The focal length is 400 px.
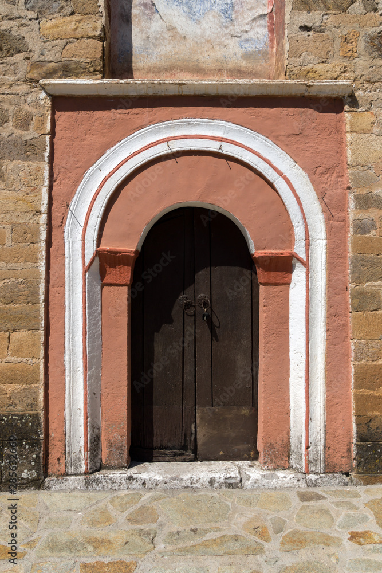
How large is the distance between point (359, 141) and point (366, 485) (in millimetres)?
2619

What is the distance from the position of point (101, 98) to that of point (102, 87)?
9 centimetres

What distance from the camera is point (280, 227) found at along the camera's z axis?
3.16 m

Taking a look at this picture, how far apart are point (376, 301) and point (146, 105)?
2.34 metres

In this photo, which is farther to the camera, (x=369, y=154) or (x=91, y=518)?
(x=369, y=154)

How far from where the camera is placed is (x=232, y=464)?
3.23m

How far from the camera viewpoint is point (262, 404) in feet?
10.3

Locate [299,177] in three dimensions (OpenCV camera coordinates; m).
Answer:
(0.85, -0.85, 3.15)

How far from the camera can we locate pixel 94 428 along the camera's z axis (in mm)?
3090

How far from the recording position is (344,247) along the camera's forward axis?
10.3 feet

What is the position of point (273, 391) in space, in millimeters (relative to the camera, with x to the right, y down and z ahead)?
(642, 814, 3143)

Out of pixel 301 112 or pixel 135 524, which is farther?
pixel 301 112

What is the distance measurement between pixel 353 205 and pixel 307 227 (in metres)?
0.39

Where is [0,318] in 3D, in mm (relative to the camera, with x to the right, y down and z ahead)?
(-1439, 240, 3045)

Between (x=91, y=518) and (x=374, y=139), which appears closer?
(x=91, y=518)

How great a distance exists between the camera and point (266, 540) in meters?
2.38

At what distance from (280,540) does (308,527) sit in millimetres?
233

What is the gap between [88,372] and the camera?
10.0 ft

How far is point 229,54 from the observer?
346 cm

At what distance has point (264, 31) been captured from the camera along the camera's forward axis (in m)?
3.47

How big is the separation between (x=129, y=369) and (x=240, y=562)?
4.97 feet
